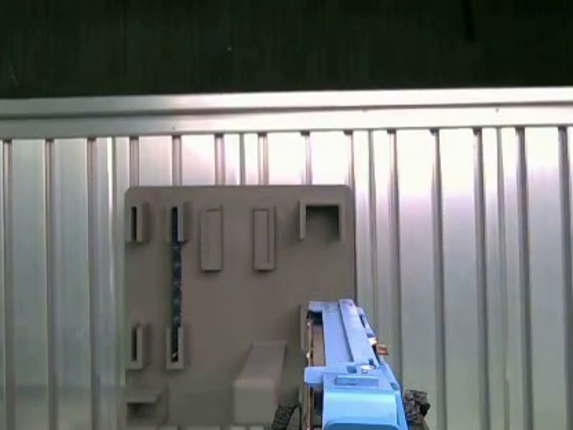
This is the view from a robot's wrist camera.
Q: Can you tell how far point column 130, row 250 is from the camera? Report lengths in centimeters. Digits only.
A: 49.9
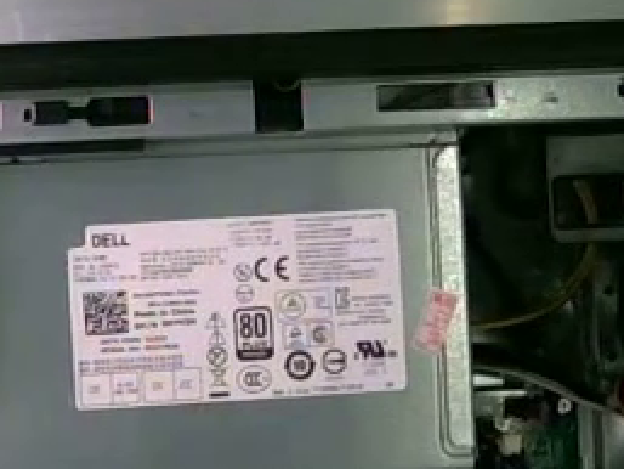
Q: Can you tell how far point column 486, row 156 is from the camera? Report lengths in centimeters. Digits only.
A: 39.4
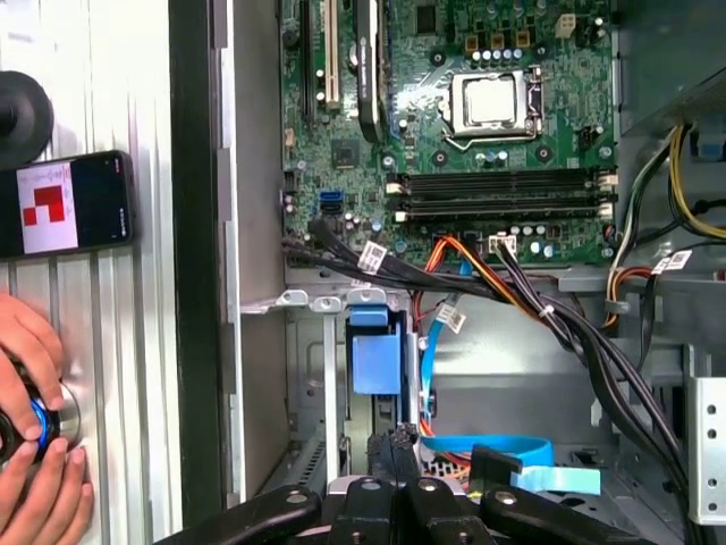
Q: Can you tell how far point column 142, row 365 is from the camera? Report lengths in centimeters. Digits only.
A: 38.4
